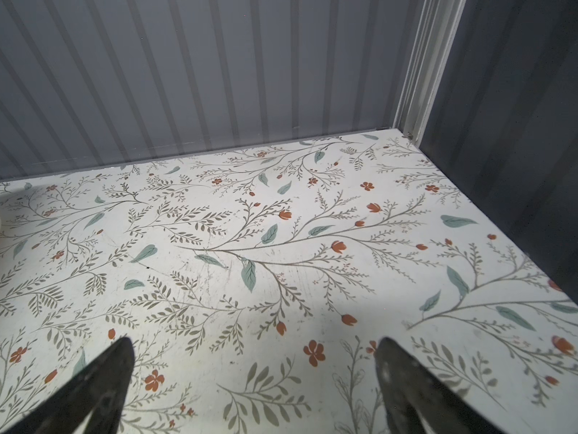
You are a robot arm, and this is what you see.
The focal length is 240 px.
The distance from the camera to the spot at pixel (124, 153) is 437 mm.
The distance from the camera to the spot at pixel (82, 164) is 436 mm.
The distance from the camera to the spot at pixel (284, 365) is 188 mm.
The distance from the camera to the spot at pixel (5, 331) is 199 mm.
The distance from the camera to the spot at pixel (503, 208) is 317 mm.
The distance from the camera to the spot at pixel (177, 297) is 226 mm.
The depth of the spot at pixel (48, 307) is 216 mm.
